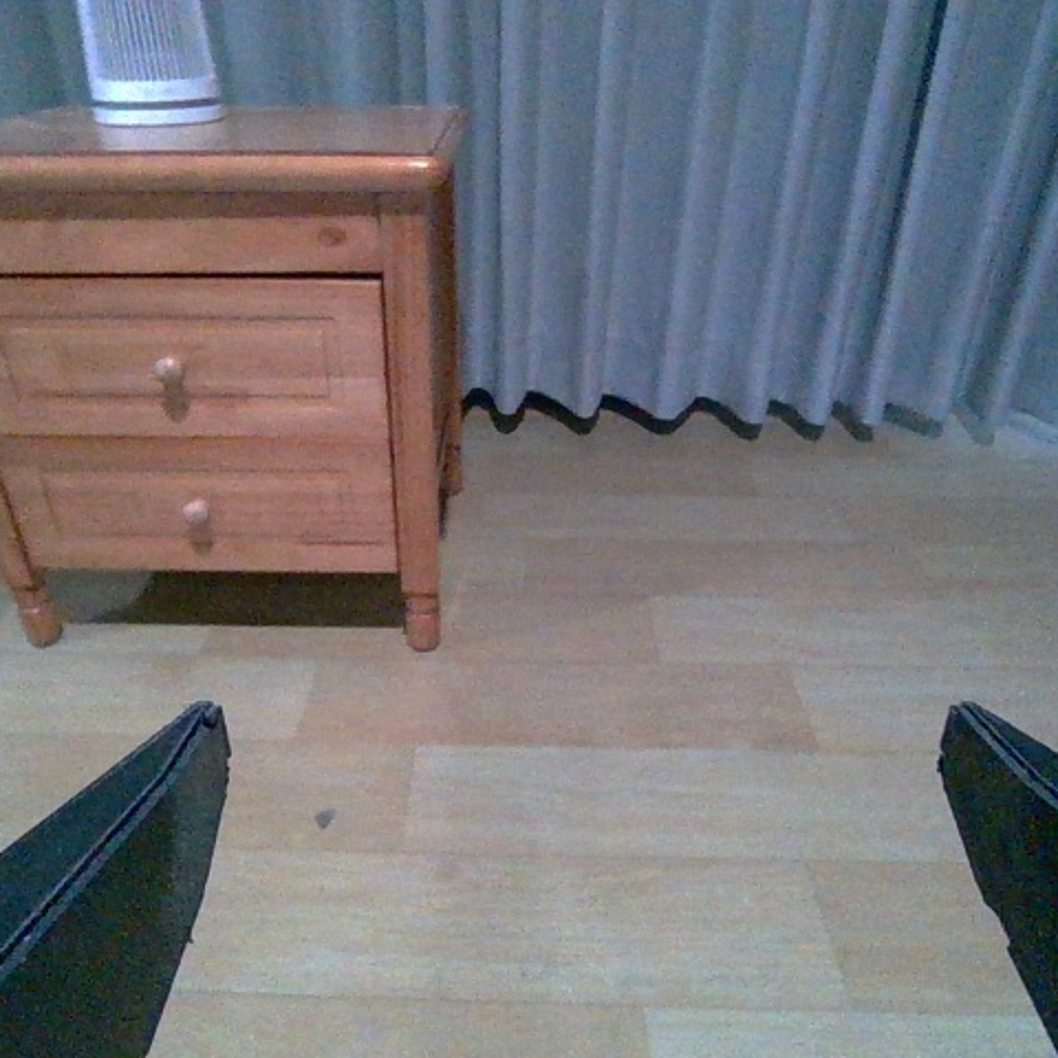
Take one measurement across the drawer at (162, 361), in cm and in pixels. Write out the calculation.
Real size ≈ 14.0 cm
Edge pixels: (161, 435), (164, 281)
Apparent size = √((164 − 161)² + (435 − 281)²) = 154 px
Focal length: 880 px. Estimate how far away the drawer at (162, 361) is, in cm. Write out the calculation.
Depth = focal length × real size / apparent size = 880 × 14.0 / 154 = 80.0 cm
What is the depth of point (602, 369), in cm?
122.7
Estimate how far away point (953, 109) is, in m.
1.045
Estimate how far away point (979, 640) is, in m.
0.986
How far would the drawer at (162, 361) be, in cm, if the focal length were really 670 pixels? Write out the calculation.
Depth = focal length × real size / apparent size = 670 × 14.0 / 154 = 60.9 cm
